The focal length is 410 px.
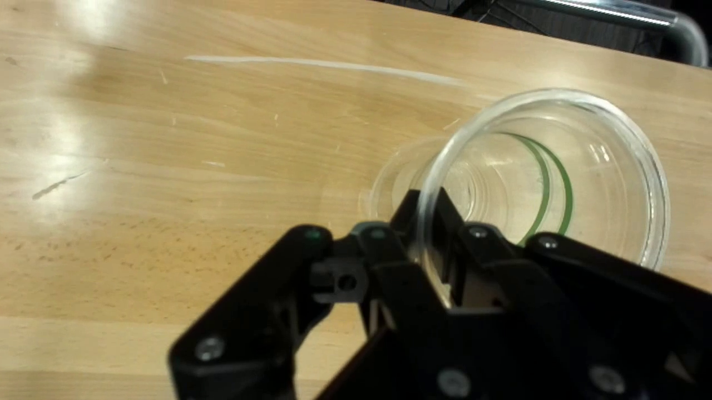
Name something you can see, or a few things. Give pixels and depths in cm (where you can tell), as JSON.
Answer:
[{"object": "high cup", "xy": [562, 178]}, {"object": "brown desk", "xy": [222, 139], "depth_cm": 33.2}]

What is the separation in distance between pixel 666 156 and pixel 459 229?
395 mm

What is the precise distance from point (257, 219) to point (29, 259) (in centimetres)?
17.2

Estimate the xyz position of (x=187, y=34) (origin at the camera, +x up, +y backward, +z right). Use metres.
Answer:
(0.132, -0.323, -0.134)

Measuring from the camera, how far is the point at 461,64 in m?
0.36

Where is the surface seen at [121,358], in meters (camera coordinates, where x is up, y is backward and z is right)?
(-0.126, -0.328, -0.189)

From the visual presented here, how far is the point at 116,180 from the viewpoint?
32.0 cm

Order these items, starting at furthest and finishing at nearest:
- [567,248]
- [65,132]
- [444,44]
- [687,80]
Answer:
[687,80] → [444,44] → [65,132] → [567,248]

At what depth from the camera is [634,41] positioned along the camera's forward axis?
0.53 meters

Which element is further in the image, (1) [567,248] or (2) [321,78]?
(2) [321,78]

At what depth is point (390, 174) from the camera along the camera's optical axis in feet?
1.18

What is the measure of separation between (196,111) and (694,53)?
502 millimetres

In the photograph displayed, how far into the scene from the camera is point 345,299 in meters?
0.12

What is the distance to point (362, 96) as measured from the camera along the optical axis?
1.148 feet

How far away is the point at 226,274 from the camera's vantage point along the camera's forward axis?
0.34m

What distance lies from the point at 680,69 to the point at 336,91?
345 mm

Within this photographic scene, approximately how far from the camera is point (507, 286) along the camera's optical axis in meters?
0.09
